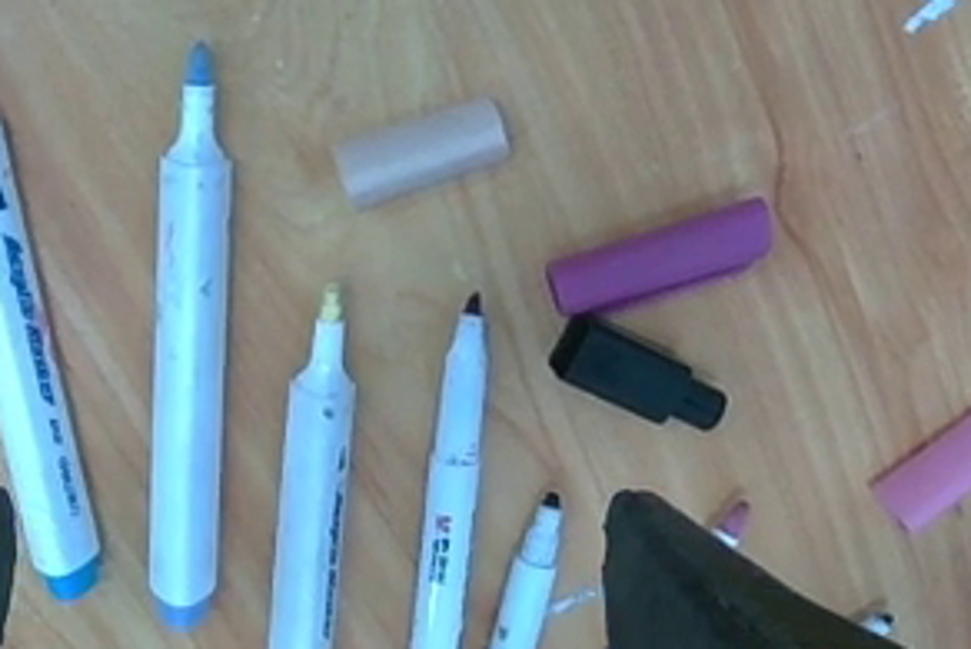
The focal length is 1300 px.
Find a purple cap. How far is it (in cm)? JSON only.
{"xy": [660, 257], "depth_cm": 24.1}
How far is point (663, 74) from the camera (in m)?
0.240
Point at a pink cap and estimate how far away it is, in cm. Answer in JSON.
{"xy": [952, 470], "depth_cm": 26.2}
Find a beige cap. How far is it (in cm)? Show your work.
Pixel: (420, 151)
Opposite edges: (343, 178), (507, 124)
Apparent size = √((507 - 343)² + (178 - 124)²) = 173 px
Real size ≈ 3.1 cm
Depth = focal length · real size / apparent size = 1300 · 3.1 / 173 = 23.3 cm
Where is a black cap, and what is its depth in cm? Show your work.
Pixel: (636, 371)
Opposite edges: (559, 339), (720, 419)
Apparent size = √((720 - 559)² + (419 - 339)²) = 180 px
Real size ≈ 3.6 cm
Depth = focal length · real size / apparent size = 1300 · 3.6 / 180 = 26.0 cm
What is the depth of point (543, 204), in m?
0.245
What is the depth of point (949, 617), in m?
0.283
